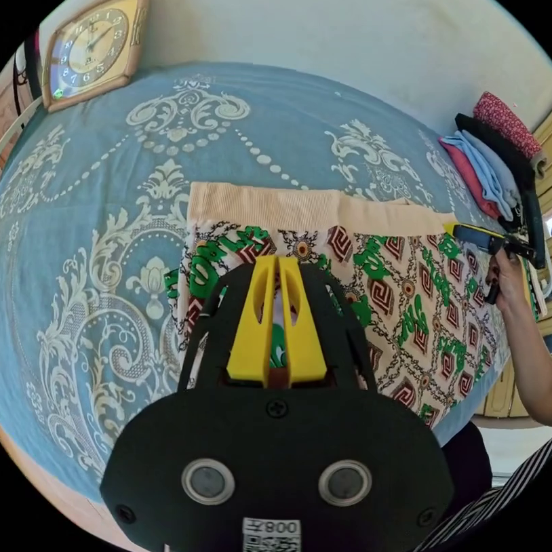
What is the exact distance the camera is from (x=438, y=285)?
237 millimetres

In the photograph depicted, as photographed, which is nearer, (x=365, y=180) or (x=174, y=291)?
(x=174, y=291)

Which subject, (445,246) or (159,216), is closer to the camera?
(159,216)

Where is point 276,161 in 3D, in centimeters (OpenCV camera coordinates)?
(0.0, -15.5, 23.2)

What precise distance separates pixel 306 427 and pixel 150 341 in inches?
6.22

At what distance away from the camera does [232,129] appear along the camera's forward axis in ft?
0.769

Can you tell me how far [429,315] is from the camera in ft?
0.715

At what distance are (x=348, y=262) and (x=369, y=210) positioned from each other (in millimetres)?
96

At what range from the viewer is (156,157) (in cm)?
19.4

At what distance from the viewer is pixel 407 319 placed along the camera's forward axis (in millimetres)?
204

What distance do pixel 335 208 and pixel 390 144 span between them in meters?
0.316

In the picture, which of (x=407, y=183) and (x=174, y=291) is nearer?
(x=174, y=291)

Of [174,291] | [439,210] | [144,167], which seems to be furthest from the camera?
[439,210]

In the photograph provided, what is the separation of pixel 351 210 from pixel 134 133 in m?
0.354

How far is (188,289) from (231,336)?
103mm

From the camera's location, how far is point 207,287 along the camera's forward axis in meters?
0.165

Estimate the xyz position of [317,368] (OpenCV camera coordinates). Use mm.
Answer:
(15, 34, 64)

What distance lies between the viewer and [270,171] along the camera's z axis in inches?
8.85

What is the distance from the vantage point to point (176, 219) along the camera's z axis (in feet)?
0.593

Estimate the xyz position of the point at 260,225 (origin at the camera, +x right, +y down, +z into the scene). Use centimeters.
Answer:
(-1.6, -5.3, 19.6)

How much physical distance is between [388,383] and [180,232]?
272 mm

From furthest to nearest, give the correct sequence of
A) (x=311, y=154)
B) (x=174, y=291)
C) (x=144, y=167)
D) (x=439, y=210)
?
(x=439, y=210)
(x=311, y=154)
(x=144, y=167)
(x=174, y=291)

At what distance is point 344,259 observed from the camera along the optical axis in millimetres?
205
